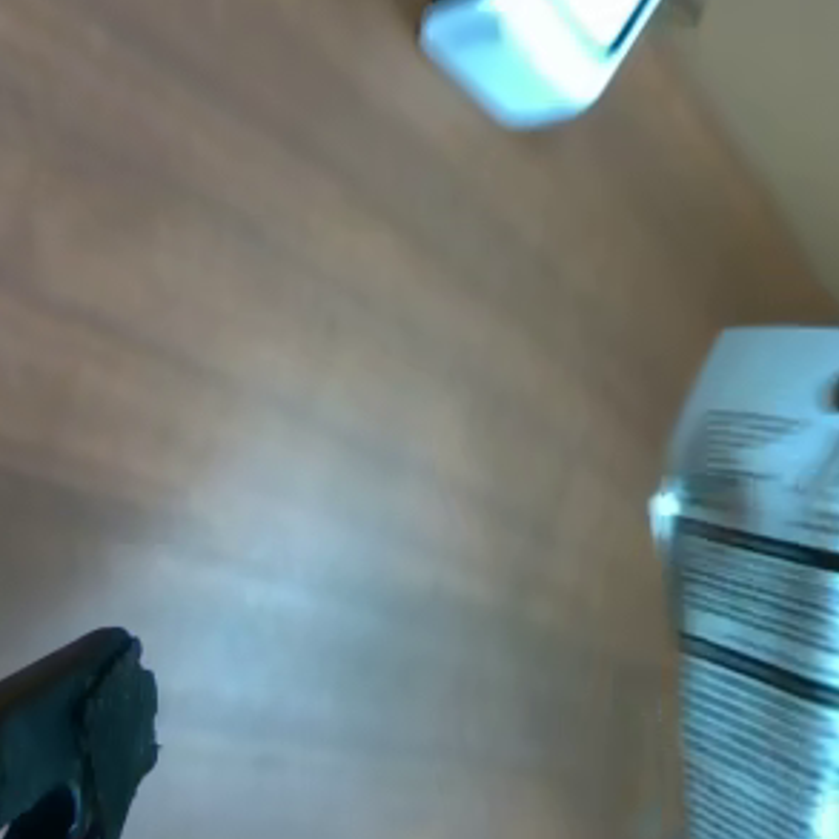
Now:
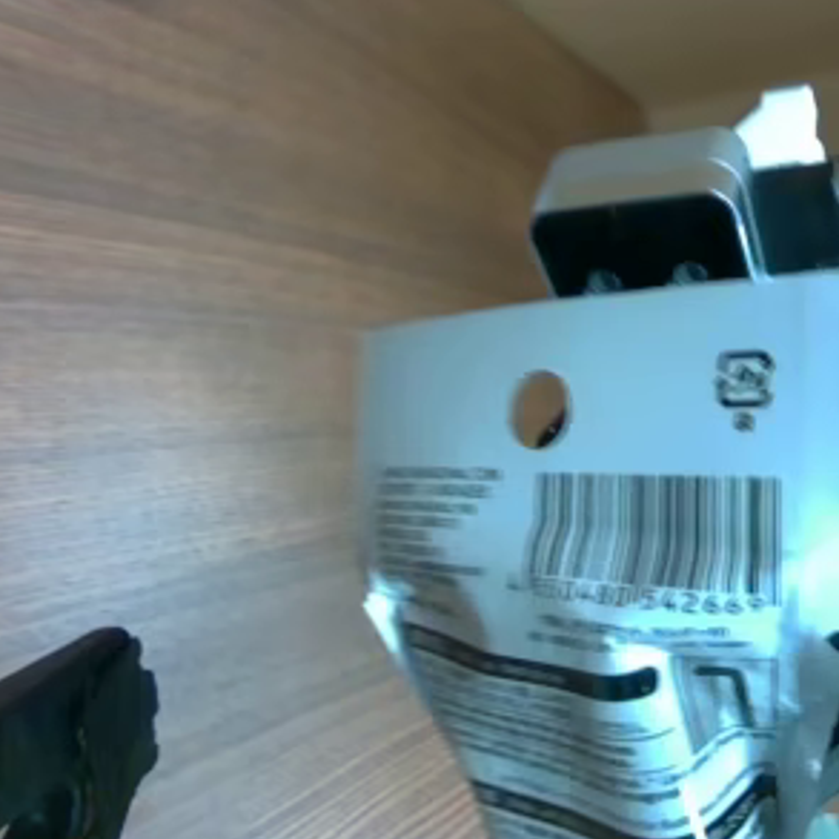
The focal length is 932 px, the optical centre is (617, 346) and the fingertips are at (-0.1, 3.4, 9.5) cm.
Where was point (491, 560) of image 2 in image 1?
[782, 472]
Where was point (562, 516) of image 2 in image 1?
out of view
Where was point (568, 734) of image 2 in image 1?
[790, 598]
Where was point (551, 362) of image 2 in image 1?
out of view
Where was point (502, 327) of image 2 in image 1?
[836, 340]
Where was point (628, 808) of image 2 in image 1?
[813, 657]
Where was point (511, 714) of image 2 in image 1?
[749, 582]
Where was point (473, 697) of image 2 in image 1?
[725, 567]
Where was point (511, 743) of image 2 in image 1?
[736, 605]
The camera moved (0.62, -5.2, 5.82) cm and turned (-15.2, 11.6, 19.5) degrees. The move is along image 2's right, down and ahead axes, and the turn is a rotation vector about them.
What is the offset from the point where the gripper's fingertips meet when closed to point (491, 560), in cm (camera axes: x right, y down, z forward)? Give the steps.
Same point in image 1: (782, 472)
Lens distortion: small
With the camera's turn undone = (782, 472) rotated by (15.2, -11.6, -19.5) degrees = (585, 197)
Disparity in y = 197 − 560 = -363 px
Pixels from centre = 197 − 346 = -149 px
Depth = (focal length × move down − pixels from centre × move ahead) ÷ disparity = (932 × (-5.2) − (-149) × 5.82) ÷ (-363) = (-4846.4 − (-867.18)) ÷ (-363) = -3979.22 ÷ (-363) = 11.0 cm
Right of the camera = (x − centre x) × depth ÷ focal length = (491 − 617) × 11.0 ÷ 932 = -1.5 cm
Down from the camera = (y − centre y) × depth ÷ focal length = (560 − 346) × 11.0 ÷ 932 = 2.5 cm
From the fingertips = (right, down, depth) − fingertips = (-1.5, 2.5, 11.0) − (-0.1, 3.4, 9.5) = (-1.4, -0.9, 1.5) cm
If I closed now, would that point be between the fingertips? no
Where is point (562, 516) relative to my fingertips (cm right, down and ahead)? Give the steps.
Same point in image 1: out of view, so can't triangulate
Depth ≈ 11.5 cm
Right of the camera = (x − centre x) × depth ÷ focal length = (562 − 617) × 11.5 ÷ 932 = -0.7 cm
Down from the camera = (y − centre y) × depth ÷ focal length = (516 − 346) × 11.5 ÷ 932 = 2.1 cm
From the fingertips = (right, down, depth) − fingertips = (-0.7, 2.1, 11.5) − (-0.1, 3.4, 9.5) = (-0.6, -1.3, 2.0) cm
If I closed now, would that point be between the fingertips? no
